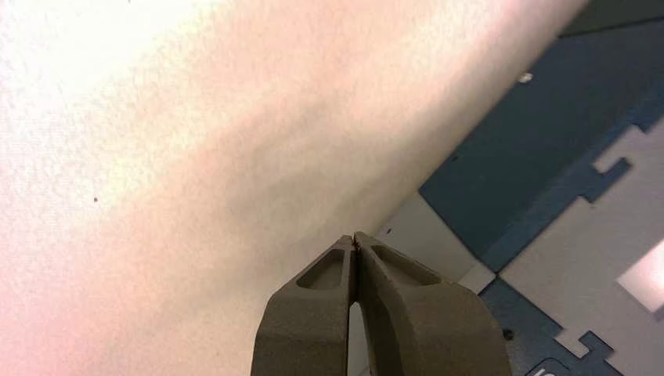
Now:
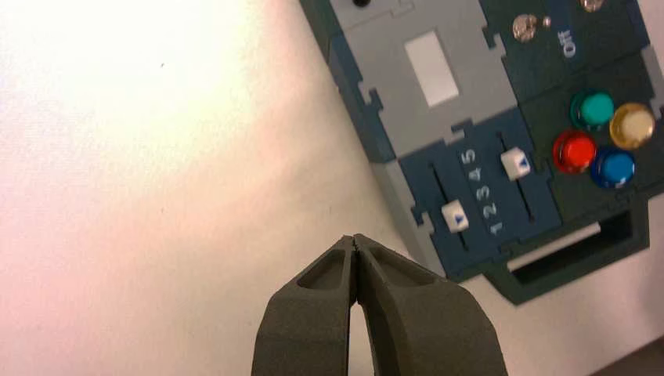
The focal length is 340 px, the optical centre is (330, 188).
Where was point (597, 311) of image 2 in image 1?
out of view
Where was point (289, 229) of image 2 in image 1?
out of view
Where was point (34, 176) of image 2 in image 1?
out of view
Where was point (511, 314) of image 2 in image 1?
out of view
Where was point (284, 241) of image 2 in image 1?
out of view
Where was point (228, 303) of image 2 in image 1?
out of view
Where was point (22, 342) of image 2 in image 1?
out of view
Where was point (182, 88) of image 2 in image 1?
[126, 229]
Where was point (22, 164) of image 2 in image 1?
out of view
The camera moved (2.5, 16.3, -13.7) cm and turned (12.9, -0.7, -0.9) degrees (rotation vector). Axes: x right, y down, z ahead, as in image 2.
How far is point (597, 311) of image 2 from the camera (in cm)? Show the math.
Match in image 1: out of view, so can't triangulate
Depth: about 36.2 cm
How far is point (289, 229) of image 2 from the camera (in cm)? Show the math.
Match in image 1: out of view, so can't triangulate
Depth: about 34.2 cm
